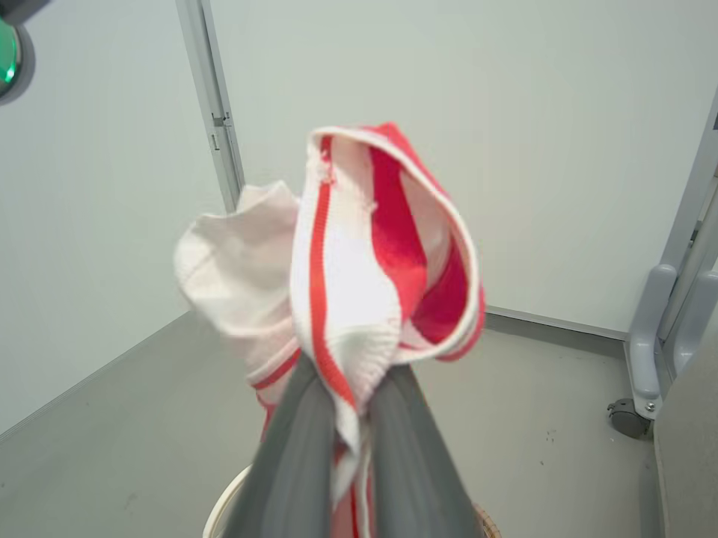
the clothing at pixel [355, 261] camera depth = 92 millimetres
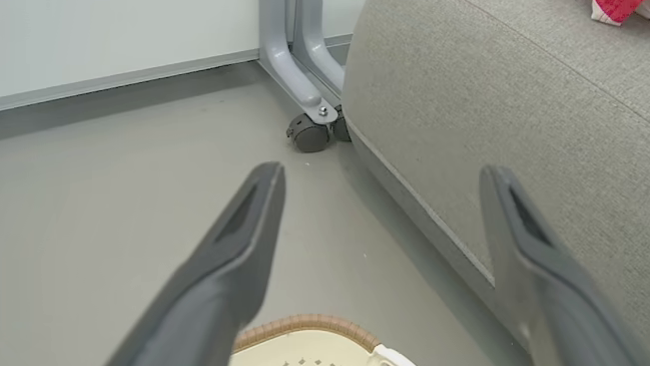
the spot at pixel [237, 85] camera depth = 854 millimetres
